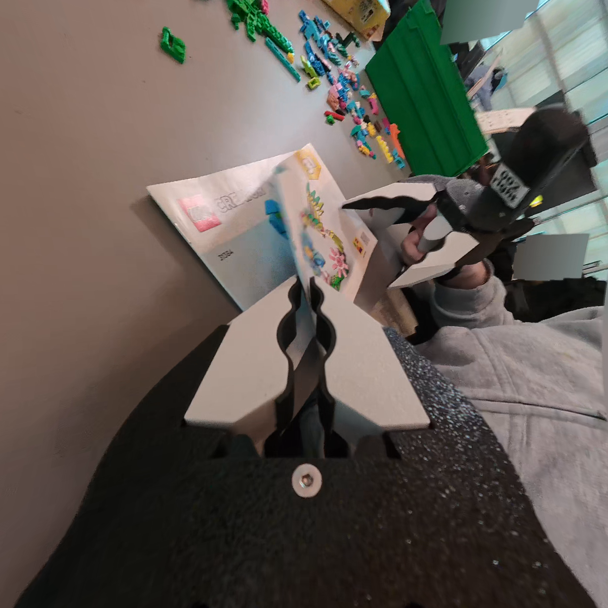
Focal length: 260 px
Is it the case that the spot at (109, 39) lies farther from the camera than the spot at (519, 176)? Write 1 for yes and 0 for no.
=> 0
Estimate the real-world distance between the spot at (83, 295) and the spot at (519, 176). Measure in cm. Round it.
=> 34 cm
Which one is farther, camera-wise: the spot at (120, 351) or the spot at (457, 511)?
=> the spot at (120, 351)
Compare the depth of the spot at (119, 226) and the spot at (121, 440). Which is farther?
=> the spot at (119, 226)
Depth reading at the spot at (83, 295) in cm? Round it.
=> 10 cm
I'd like to know the distance between the spot at (457, 511) and the spot at (119, 226). Measure in cm. Round it.
=> 15 cm
